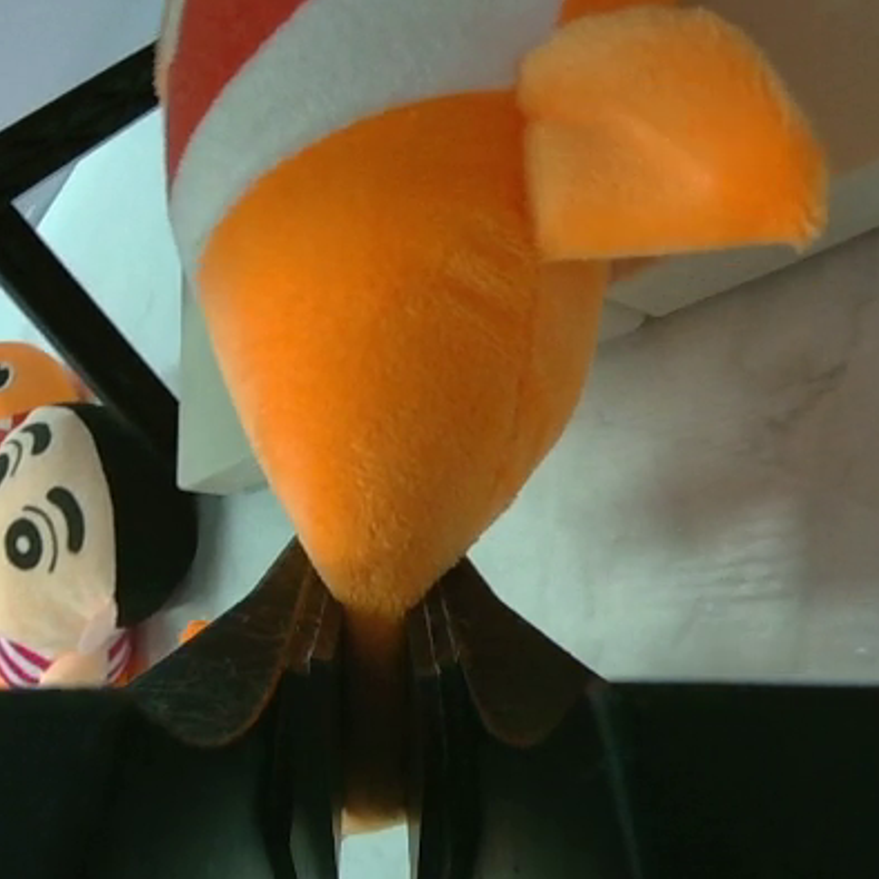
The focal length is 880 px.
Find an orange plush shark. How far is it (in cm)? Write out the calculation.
Pixel: (451, 110)
Opposite edges: (224, 375), (824, 193)
Size in the image = √((824 − 224)² + (375 − 193)²) = 627 px
Real size ≈ 7.9 cm
Distance = focal length × real size / size in the image = 880 × 7.9 / 627 = 11.1 cm
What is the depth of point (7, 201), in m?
0.37
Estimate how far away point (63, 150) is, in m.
0.38
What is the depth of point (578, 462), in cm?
22.7
